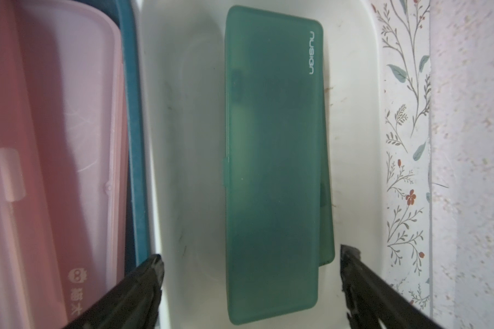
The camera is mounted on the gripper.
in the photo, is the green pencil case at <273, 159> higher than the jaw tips Yes.
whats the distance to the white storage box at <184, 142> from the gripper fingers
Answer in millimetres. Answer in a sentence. The white storage box at <184, 142> sits 103 mm from the gripper's fingertips.
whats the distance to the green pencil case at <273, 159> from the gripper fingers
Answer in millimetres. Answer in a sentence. The green pencil case at <273, 159> sits 67 mm from the gripper's fingertips.
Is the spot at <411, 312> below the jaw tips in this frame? Yes.
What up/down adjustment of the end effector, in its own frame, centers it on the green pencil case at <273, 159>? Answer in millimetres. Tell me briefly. You'd move 28 mm up.
